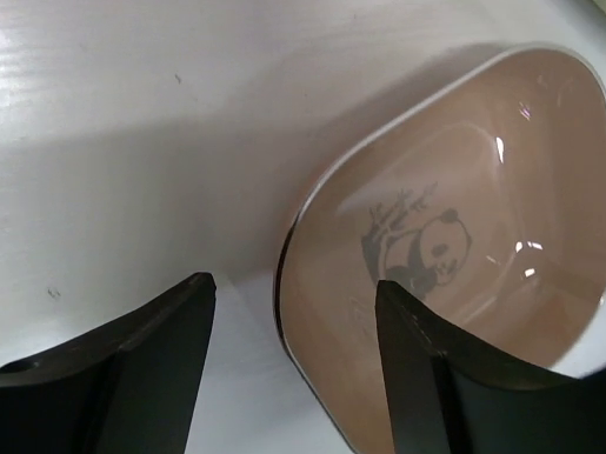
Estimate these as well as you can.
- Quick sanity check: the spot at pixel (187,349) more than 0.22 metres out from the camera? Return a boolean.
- false
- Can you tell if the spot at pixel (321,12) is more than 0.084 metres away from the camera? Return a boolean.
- true
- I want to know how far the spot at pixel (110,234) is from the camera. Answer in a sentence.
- In camera coordinates, the spot at pixel (110,234) has a depth of 0.137 metres.
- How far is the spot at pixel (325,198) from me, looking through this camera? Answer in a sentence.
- The spot at pixel (325,198) appears at a camera distance of 0.164 metres.
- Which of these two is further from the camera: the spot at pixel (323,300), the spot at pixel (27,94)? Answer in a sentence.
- Comparing the spot at pixel (323,300) with the spot at pixel (27,94), the object at greater depth is the spot at pixel (323,300).
